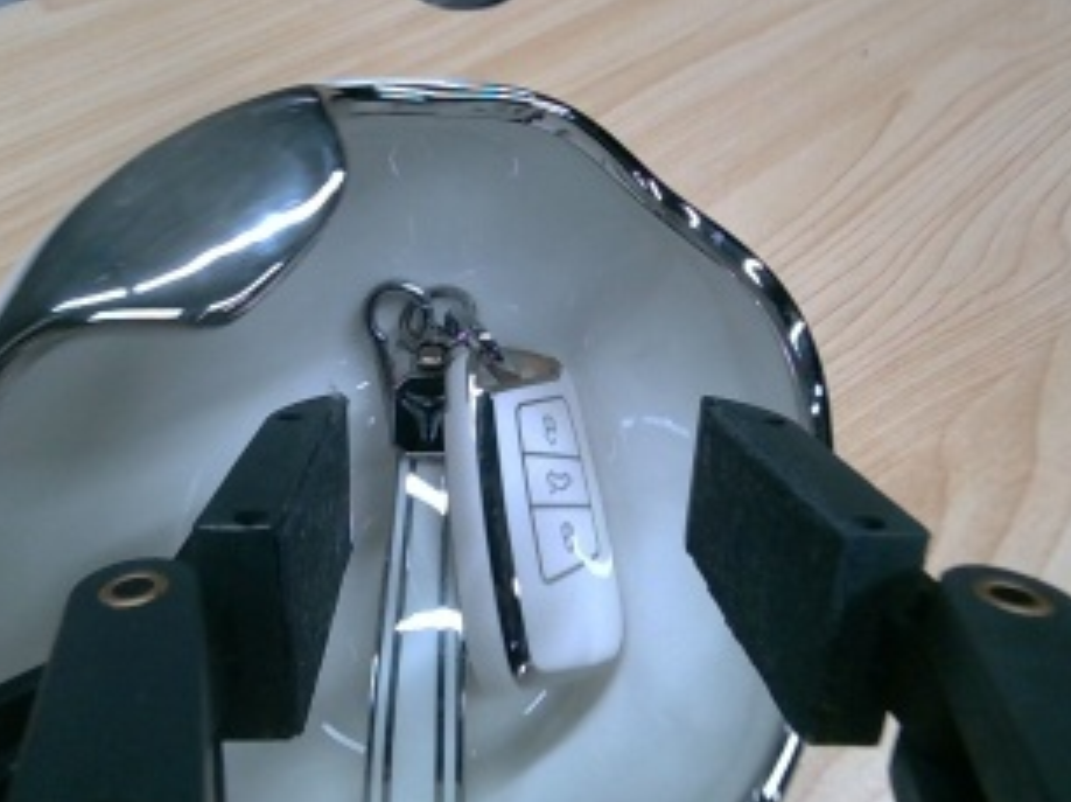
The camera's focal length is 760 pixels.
Input: how long is the thing, the key fob near 526,527
In inches, please. Tell me briefly.
Output: 2.4 inches end to end.
